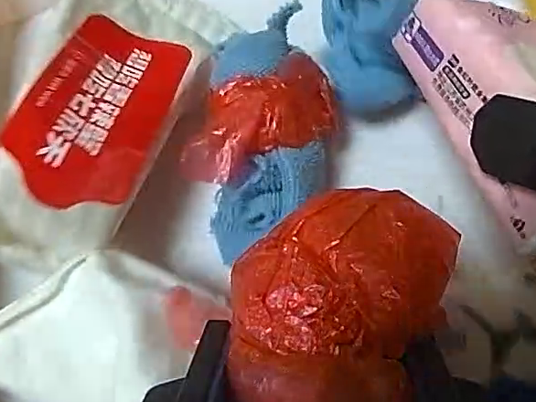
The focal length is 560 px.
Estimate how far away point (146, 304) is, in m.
0.125
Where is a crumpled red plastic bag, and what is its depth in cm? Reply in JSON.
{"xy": [335, 297], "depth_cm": 10.3}
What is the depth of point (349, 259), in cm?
10.8
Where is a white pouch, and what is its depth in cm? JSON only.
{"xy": [83, 333], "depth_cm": 12.3}
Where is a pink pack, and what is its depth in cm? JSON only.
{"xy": [504, 68], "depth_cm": 13.6}
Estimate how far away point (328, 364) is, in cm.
9.6
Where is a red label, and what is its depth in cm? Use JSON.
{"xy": [88, 132], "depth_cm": 14.3}
